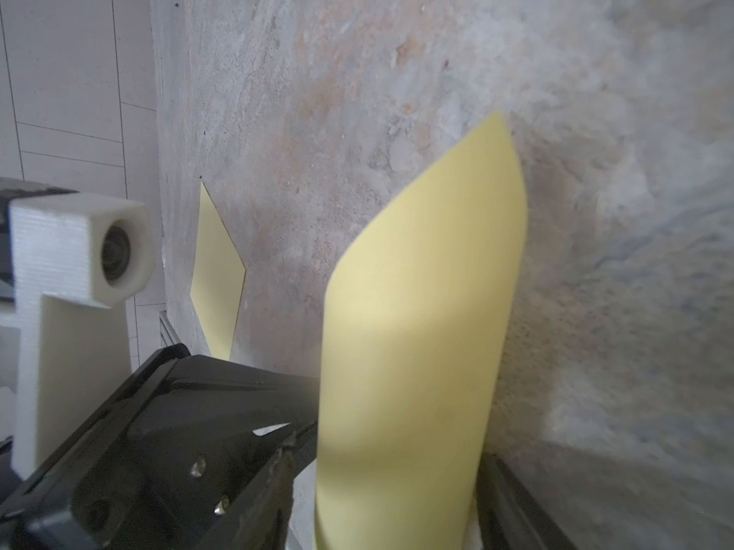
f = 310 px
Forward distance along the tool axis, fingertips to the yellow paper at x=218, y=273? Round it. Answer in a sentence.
The forward offset of the yellow paper at x=218, y=273 from the gripper's fingertips along the gripper's axis is 22 cm.
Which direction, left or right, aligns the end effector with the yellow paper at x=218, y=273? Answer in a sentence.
The side of the gripper that the yellow paper at x=218, y=273 is on is the left.
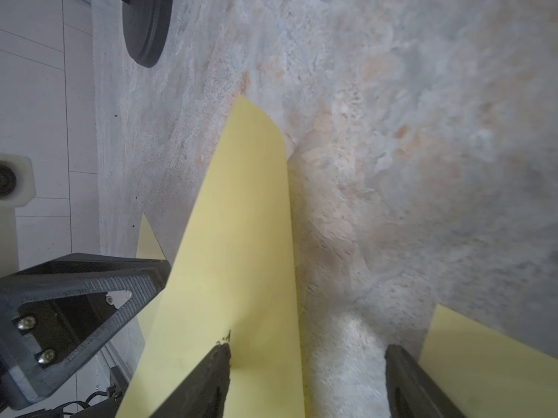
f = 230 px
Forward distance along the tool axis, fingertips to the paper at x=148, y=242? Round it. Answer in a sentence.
The forward offset of the paper at x=148, y=242 from the gripper's fingertips along the gripper's axis is 20 cm.
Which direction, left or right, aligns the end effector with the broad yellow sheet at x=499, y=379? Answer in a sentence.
The side of the gripper that the broad yellow sheet at x=499, y=379 is on is the right.
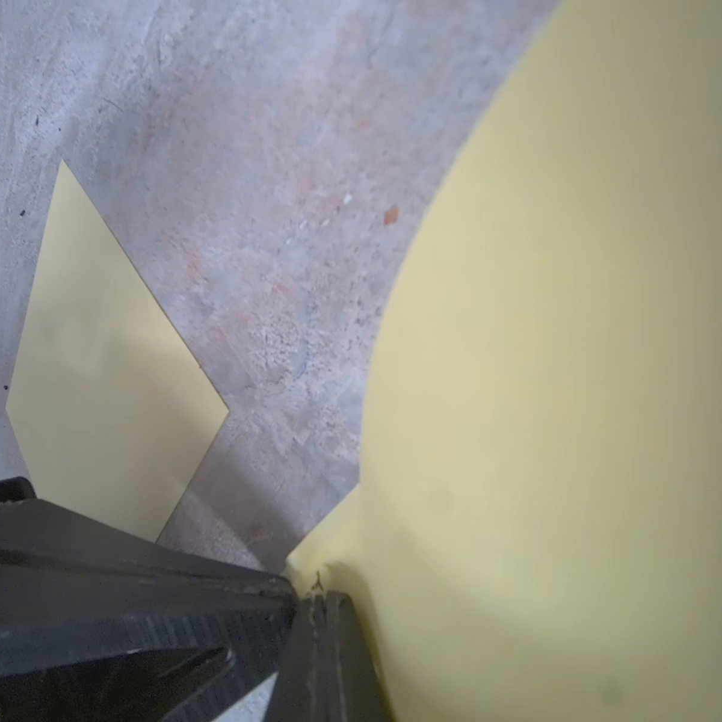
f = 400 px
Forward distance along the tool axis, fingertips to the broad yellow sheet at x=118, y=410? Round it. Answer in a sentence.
The forward offset of the broad yellow sheet at x=118, y=410 from the gripper's fingertips along the gripper's axis is 8 cm.
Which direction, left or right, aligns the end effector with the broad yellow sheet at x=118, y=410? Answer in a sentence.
The side of the gripper that the broad yellow sheet at x=118, y=410 is on is the left.
